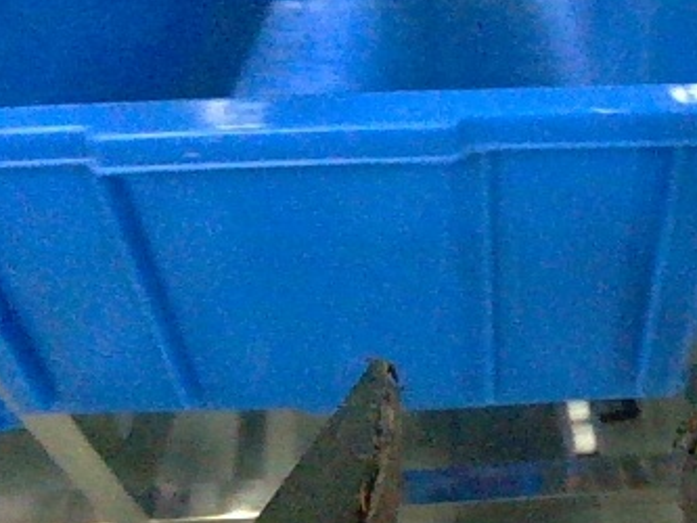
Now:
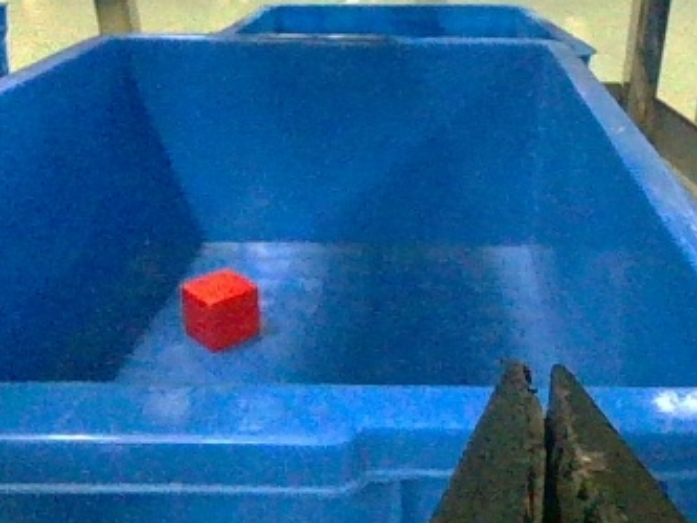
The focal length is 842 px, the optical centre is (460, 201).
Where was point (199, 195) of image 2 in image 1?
out of view
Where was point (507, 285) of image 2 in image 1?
[547, 28]
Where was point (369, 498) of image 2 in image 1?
[469, 165]
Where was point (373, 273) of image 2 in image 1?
[426, 22]
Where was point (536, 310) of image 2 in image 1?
[574, 49]
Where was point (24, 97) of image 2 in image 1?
out of view
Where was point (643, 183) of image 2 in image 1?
out of view
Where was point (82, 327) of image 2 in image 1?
[183, 79]
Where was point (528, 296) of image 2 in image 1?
[567, 37]
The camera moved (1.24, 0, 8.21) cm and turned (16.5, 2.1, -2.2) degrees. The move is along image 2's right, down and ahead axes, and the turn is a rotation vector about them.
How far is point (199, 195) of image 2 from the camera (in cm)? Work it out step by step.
In image 1: out of view, so can't triangulate
Depth ~ 67.2 cm
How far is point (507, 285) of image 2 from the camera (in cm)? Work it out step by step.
In image 1: (547, 28)
Lens distortion: small
With the camera's turn undone = (547, 28) rotated by (-16.5, -2.1, 2.2) degrees = (516, 276)
Disparity in x = 516 - 507 = 9 px, too small to triangulate
Depth ~ 62.4 cm
